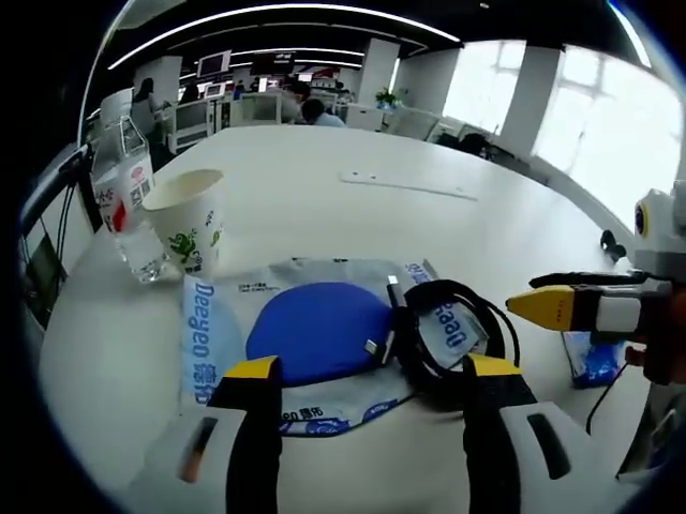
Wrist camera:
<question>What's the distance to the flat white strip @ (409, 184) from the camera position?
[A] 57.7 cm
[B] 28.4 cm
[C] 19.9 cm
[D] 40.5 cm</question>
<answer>D</answer>
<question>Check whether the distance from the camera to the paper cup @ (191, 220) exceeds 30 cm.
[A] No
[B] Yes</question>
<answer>A</answer>
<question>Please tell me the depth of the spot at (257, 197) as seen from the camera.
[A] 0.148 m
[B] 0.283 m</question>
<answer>B</answer>
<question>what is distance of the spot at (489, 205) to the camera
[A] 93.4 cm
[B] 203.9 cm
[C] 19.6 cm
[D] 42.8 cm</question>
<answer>D</answer>
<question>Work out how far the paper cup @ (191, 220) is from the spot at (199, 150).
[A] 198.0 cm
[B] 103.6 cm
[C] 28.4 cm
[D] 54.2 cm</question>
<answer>D</answer>
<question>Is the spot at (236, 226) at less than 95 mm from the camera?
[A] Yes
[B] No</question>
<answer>B</answer>
